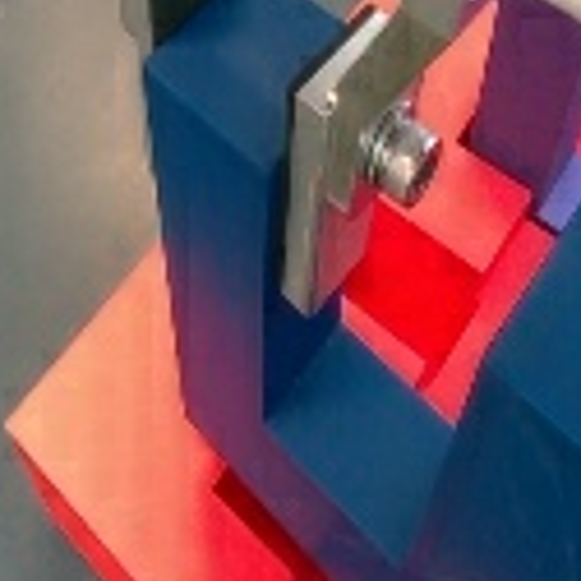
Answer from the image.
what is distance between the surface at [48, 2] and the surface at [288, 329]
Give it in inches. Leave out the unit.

11.9

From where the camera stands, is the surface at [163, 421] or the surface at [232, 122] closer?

surface at [232, 122]

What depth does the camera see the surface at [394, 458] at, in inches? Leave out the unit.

6.8

